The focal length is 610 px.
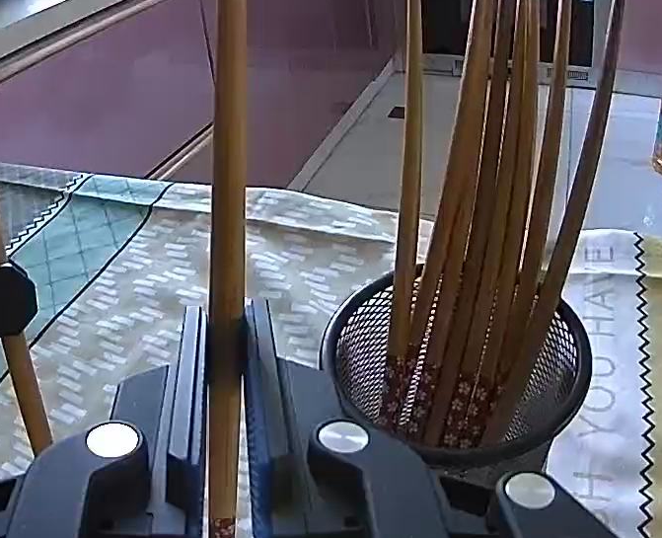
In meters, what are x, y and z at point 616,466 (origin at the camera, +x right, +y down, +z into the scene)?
(0.131, 0.092, 0.243)

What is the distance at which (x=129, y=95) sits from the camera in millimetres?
956

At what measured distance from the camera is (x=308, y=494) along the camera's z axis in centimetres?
8.0

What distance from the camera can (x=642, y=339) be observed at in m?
0.297

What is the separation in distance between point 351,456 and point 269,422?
0.015 meters

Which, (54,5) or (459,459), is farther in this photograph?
(54,5)

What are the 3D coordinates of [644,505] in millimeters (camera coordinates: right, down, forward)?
(139, 106, 224)

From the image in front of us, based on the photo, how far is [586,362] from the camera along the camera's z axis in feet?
0.581

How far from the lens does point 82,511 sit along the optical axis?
0.215ft

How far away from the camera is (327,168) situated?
74.98 inches

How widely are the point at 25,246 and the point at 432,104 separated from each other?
2000 millimetres

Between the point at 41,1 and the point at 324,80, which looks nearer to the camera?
the point at 41,1

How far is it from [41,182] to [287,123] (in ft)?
3.827

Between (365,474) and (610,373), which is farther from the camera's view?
(610,373)

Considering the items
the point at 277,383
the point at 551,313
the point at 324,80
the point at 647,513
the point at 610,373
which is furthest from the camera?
the point at 324,80

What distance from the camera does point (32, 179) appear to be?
1.573 ft

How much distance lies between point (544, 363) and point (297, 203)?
0.245 meters

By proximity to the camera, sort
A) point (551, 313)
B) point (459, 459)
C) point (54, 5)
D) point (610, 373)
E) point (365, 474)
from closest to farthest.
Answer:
point (365, 474) → point (459, 459) → point (551, 313) → point (610, 373) → point (54, 5)

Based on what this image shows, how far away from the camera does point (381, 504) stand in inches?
2.87

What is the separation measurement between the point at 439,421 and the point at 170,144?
3.258 feet

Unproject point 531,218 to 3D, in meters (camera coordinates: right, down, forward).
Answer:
(0.070, -0.015, 0.201)

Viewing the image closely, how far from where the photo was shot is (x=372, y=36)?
2156 mm

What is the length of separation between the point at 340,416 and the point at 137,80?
997mm
